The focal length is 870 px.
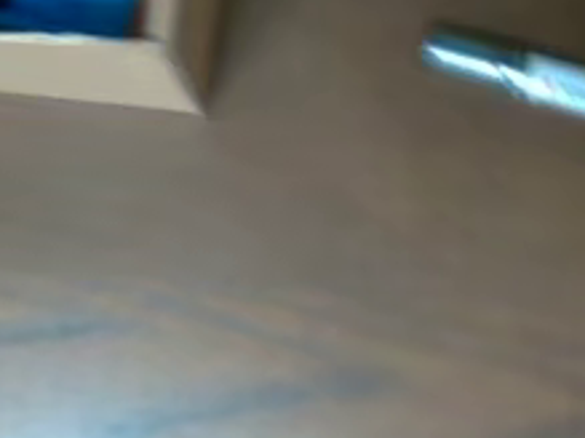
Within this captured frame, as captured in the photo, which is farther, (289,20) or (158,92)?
(289,20)

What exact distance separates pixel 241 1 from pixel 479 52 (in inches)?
3.63

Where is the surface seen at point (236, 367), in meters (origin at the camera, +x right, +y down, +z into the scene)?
(-0.022, 0.057, 0.333)

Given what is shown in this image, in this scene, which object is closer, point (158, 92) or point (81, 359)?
point (158, 92)

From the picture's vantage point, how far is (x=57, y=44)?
0.242 metres

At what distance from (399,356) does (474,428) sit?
0.122 feet

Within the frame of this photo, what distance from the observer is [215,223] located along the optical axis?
1.107 feet

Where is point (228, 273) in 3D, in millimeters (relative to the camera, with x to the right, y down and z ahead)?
(-26, 21, 336)

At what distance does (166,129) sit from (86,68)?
67mm

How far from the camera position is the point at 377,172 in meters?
0.340

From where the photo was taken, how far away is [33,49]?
253 millimetres

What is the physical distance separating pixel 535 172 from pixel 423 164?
0.041m

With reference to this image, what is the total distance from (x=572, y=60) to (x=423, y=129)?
6.0cm

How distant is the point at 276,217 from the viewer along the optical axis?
338 millimetres

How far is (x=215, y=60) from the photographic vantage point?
0.344m

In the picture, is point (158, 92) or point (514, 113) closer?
point (158, 92)

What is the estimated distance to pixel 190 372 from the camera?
0.332 m

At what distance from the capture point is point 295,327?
1.096 ft

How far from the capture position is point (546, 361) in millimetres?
334

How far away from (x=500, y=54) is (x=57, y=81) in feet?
0.529

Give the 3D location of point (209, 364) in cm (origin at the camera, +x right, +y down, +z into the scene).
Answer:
(-3.3, 5.6, 33.3)
